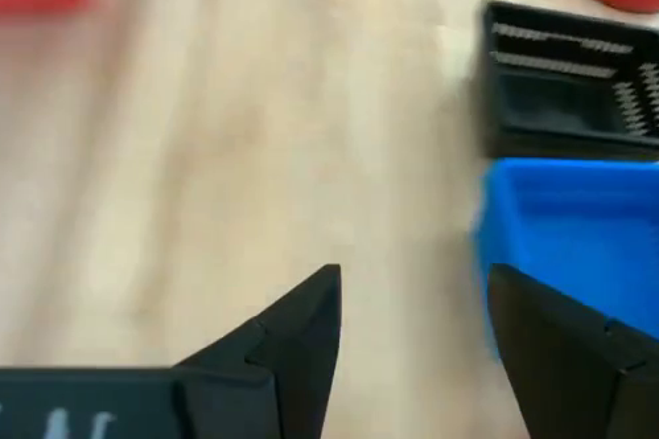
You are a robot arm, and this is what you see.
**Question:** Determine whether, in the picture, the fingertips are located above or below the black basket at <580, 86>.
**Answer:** below

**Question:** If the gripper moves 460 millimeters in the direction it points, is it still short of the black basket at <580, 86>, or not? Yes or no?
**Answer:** no

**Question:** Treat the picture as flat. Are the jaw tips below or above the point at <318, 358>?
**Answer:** above

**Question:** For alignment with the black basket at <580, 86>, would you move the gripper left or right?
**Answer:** right

